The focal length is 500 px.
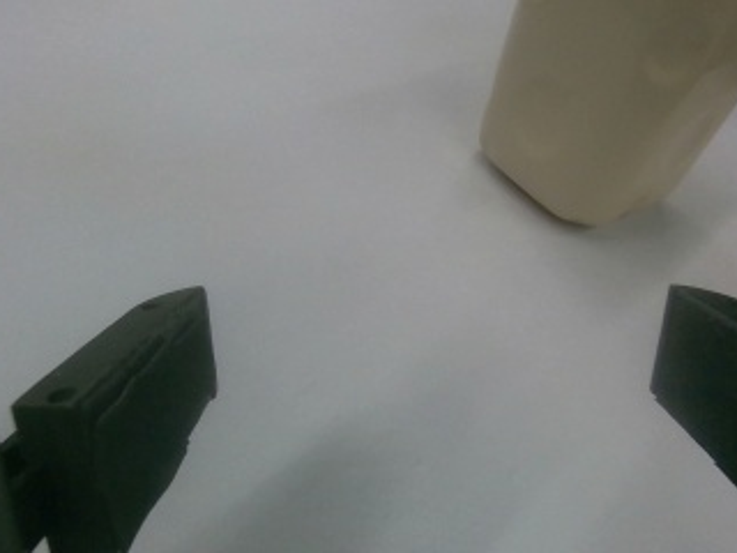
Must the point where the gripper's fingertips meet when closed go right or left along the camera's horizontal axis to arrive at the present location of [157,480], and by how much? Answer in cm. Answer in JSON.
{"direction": "left", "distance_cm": 4.4}

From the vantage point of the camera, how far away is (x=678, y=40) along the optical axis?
15.6cm

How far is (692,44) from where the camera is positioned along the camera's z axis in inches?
6.17

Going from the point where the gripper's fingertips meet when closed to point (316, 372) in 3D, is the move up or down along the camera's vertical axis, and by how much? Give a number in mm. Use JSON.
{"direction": "down", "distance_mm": 23}

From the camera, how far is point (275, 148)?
23.9cm

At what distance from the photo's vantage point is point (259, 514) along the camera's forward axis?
0.430ft

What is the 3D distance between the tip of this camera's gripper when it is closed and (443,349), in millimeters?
63

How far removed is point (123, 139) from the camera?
0.229 m

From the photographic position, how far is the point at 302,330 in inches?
6.74

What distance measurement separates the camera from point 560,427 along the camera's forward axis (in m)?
0.157

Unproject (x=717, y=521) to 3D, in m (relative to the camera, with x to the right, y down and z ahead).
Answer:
(0.103, 0.072, 0.143)

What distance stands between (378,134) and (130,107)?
4.83 inches

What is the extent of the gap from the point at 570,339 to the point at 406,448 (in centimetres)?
7.7

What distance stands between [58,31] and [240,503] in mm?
291

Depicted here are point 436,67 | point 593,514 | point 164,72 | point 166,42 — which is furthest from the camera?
point 436,67

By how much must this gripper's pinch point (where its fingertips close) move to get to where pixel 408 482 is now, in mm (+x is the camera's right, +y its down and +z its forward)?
(-2, 51, 28)

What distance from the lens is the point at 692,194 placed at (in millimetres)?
258

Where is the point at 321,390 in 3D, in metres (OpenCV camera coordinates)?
(-0.015, 0.036, 0.157)

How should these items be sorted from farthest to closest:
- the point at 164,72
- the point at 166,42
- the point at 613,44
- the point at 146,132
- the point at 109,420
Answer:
the point at 166,42
the point at 164,72
the point at 146,132
the point at 613,44
the point at 109,420

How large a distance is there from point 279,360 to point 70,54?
0.747ft

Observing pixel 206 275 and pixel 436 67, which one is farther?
pixel 436 67

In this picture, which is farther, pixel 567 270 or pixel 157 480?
pixel 567 270

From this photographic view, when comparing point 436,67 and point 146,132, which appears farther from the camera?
point 436,67

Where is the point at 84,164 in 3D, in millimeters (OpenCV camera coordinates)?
(-120, -47, 215)

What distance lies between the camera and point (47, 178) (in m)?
0.206

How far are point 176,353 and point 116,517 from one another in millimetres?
24

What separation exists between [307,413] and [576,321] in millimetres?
107
